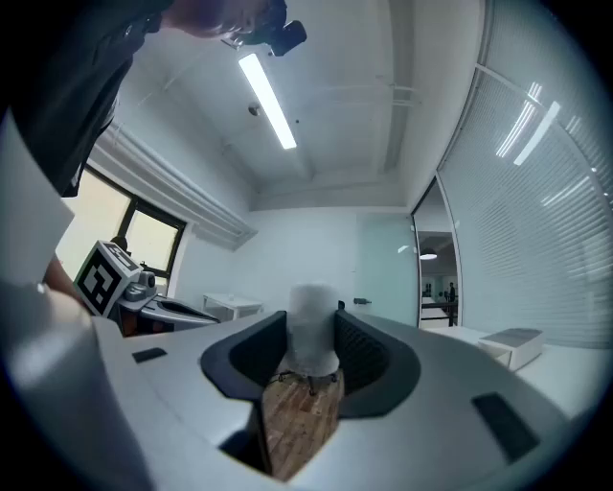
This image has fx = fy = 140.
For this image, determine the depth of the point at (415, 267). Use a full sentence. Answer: The distance between the camera and the point at (415, 267) comes out to 1.74 m.
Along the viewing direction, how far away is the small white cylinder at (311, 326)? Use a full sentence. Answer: In camera coordinates, the small white cylinder at (311, 326) has a depth of 0.10 m.
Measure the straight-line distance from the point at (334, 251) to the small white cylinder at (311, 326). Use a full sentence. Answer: The estimated distance from the small white cylinder at (311, 326) to the point at (334, 251) is 2.03 m.
